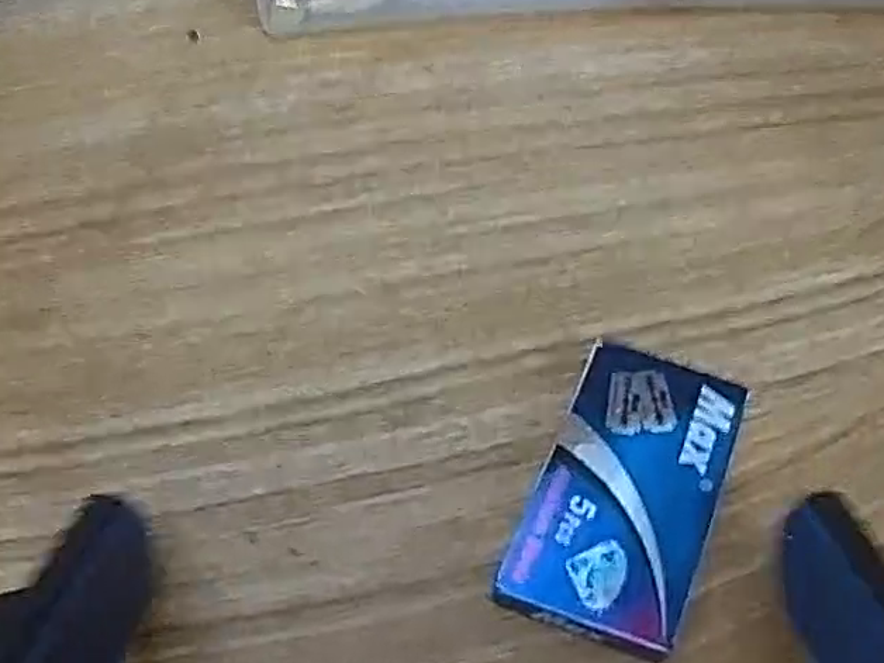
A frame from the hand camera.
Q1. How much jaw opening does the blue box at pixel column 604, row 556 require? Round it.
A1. 3 centimetres

